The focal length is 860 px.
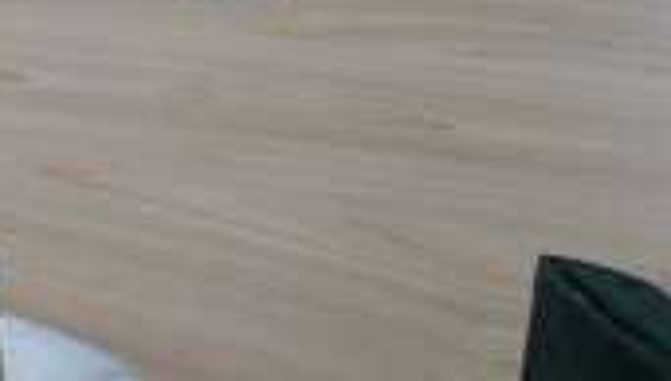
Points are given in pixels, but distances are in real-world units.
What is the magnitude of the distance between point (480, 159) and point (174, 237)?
11.1cm

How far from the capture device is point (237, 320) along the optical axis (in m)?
0.256

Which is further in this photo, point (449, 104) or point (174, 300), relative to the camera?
point (449, 104)

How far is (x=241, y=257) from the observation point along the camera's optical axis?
0.901 ft

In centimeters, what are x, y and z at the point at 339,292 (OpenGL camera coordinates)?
(0.0, -3.1, -26.5)

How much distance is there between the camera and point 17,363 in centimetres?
17.5

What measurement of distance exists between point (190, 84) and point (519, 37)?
136mm

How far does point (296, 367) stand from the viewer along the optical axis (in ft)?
0.799

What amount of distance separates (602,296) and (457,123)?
0.787 ft

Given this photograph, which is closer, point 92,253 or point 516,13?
point 92,253

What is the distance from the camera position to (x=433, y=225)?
288 millimetres

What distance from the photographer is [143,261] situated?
273 mm

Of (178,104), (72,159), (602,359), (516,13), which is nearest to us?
(602,359)

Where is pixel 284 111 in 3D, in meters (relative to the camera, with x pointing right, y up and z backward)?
(-0.021, 0.030, -0.333)

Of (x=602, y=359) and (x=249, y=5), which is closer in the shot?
(x=602, y=359)

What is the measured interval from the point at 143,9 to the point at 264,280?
0.585ft

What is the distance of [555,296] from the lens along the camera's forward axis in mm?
97

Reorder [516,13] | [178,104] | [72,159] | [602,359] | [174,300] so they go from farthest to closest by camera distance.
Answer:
[516,13] → [178,104] → [72,159] → [174,300] → [602,359]

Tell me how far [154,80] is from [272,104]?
52 millimetres

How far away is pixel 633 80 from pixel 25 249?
0.234m

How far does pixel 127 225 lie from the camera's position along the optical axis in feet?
0.935

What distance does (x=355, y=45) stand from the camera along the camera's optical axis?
0.367m

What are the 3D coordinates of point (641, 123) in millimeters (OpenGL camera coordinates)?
(106, 23, -328)
